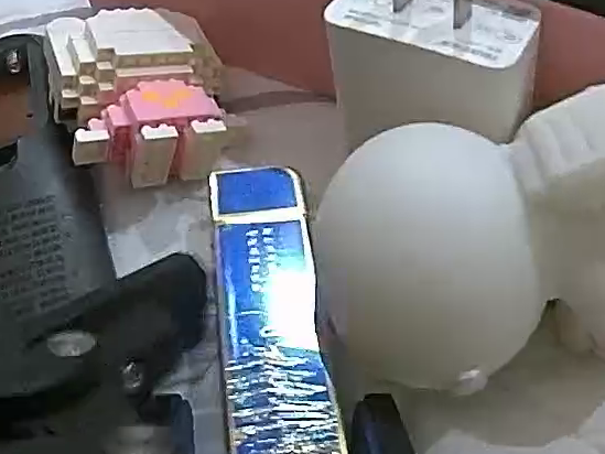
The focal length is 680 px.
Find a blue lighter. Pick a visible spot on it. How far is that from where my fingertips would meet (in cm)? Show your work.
Where the fingertips would meet: pixel (269, 435), depth ≈ 12.9 cm
Blue lighter: pixel (277, 339), depth ≈ 12.0 cm
Ahead = object depth - fingertip depth = 12.0 - 12.9 = -0.9 cm
Right of the fingertips ≈ 0.1 cm
Down from the fingertips ≈ -2.0 cm
Straight-line distance = √(ahead² + right² + down²) = √((-0.9)² + 0.1² + (-2.0)²) = 2.2 cm
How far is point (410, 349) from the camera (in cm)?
10.6
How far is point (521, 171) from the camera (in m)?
0.099
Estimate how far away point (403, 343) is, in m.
0.106
